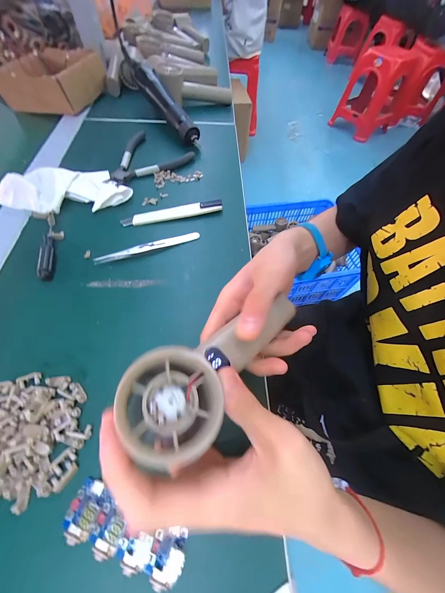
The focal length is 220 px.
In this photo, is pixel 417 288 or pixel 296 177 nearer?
pixel 417 288

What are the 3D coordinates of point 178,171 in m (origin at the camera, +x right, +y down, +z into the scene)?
(-0.072, -0.202, 0.361)

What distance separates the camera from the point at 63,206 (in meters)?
0.32

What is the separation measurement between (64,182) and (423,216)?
42.7cm

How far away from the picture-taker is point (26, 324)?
0.24 m

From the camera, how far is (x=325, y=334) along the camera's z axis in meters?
0.37

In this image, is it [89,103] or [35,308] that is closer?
[35,308]

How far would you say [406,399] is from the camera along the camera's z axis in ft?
0.77

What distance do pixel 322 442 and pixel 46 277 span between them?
39.9 centimetres

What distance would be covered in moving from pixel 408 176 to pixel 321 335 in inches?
9.45

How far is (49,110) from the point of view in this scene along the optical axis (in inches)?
16.79

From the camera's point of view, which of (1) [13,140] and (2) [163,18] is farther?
(1) [13,140]

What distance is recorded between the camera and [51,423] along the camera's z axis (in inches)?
7.32

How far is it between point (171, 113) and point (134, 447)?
48.2cm

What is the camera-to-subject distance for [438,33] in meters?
1.44

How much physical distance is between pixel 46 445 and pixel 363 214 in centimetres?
39.0

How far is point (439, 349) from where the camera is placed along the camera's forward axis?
8.06 inches

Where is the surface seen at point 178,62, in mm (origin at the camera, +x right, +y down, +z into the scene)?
(-104, -546, 522)

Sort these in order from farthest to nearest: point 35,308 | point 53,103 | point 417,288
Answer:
point 53,103
point 35,308
point 417,288

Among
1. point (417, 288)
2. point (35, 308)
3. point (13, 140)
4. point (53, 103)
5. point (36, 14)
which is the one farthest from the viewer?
point (13, 140)

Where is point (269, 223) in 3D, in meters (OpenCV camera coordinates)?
(0.216, -0.336, 1.022)

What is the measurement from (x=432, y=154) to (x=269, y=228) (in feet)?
2.79

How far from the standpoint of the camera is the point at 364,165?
5.893ft
